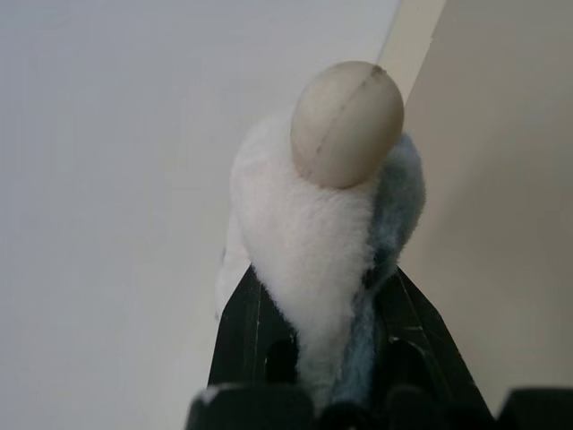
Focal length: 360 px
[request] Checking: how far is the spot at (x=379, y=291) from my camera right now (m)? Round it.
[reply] About 0.07 m
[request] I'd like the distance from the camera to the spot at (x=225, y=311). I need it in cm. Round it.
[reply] About 6 cm
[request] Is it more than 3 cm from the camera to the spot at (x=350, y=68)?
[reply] Yes
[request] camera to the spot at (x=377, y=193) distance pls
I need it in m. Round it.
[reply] About 0.06 m
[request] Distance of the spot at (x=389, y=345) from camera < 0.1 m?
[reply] Yes
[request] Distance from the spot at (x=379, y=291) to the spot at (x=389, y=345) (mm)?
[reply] About 10 mm
